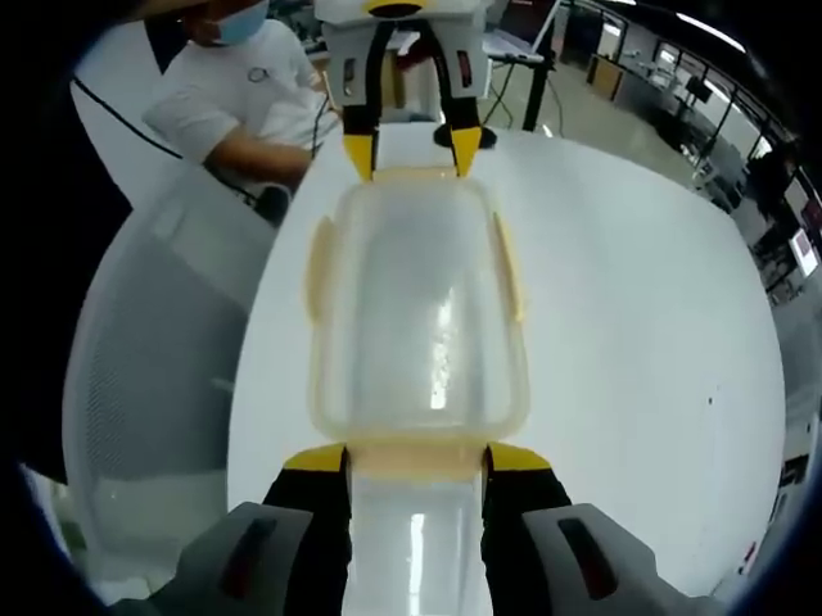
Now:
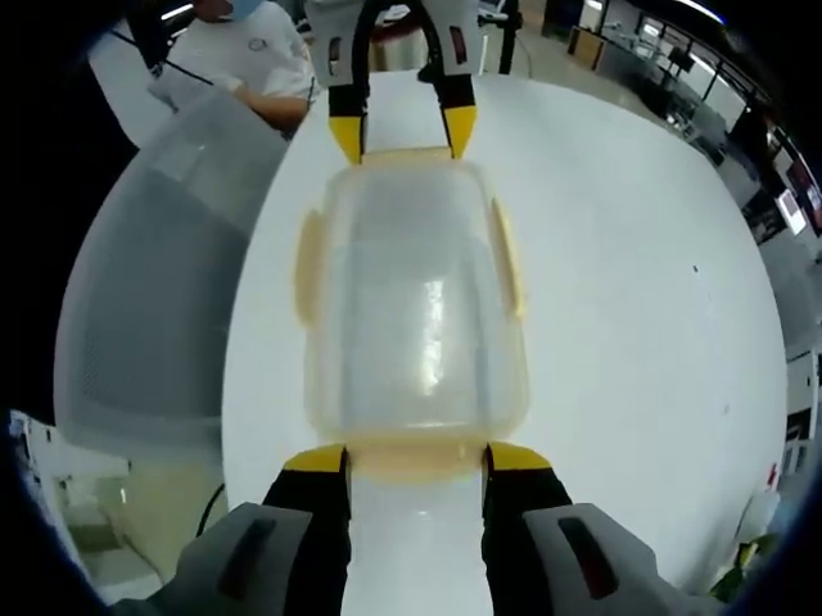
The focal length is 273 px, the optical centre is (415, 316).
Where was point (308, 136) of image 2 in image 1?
[299, 225]
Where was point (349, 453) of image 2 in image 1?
on the gripper
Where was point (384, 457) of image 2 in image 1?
moved
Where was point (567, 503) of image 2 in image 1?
on the gripper
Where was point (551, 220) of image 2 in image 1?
[572, 385]
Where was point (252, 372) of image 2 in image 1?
hidden
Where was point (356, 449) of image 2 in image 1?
on the gripper
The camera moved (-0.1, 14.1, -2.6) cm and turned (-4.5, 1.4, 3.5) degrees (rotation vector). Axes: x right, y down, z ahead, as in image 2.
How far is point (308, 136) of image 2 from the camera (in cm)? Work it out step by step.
Same point in image 1: (299, 225)
Lens distortion: too large to triangulate
Estimated depth ~ 31.9 cm
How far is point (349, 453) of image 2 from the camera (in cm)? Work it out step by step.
Same point in image 1: it moves with the camera, so can't triangulate
Estimated depth ~ 10.1 cm
